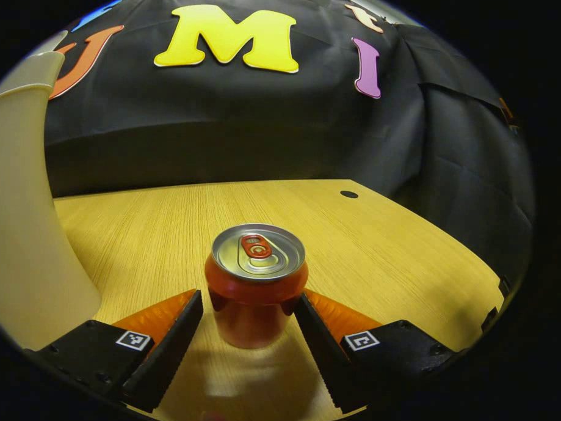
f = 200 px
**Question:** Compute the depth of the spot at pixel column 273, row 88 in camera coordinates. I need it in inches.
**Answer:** I'd say 15.4 inches.

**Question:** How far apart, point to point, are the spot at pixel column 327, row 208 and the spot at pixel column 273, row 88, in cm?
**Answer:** Around 35.0 centimetres.

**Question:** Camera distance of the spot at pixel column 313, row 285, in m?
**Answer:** Depth: 0.205 metres.

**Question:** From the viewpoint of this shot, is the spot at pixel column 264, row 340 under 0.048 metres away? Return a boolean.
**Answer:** false

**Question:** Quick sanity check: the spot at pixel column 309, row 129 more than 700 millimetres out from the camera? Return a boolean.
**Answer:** false

